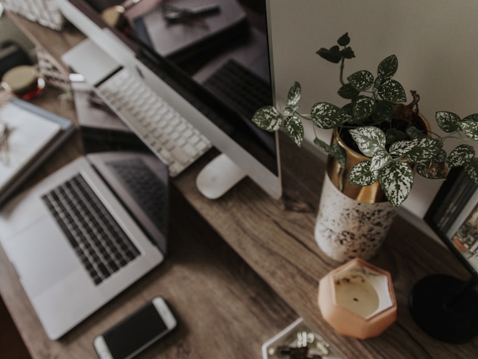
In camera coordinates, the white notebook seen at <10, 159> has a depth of 94.3 centimeters.
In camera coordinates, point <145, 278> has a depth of 81.6 centimeters.
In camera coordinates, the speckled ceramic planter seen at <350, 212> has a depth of 56.8 centimeters.
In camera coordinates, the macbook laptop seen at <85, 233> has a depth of 86.2 centimeters.
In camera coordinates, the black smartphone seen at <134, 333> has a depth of 76.5 centimeters.
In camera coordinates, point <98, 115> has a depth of 89.8 centimeters.
